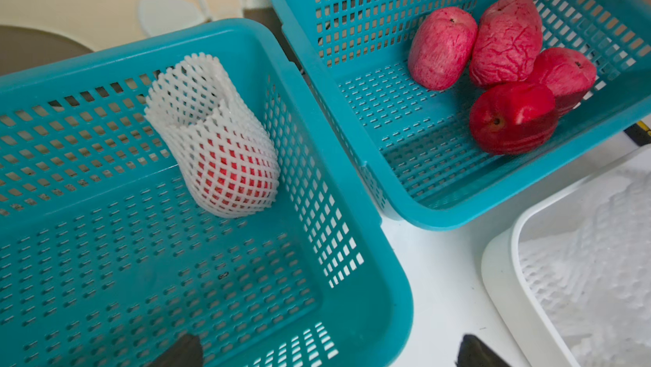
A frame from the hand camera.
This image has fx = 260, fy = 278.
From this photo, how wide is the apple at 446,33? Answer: 0.066m
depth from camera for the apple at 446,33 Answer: 0.284m
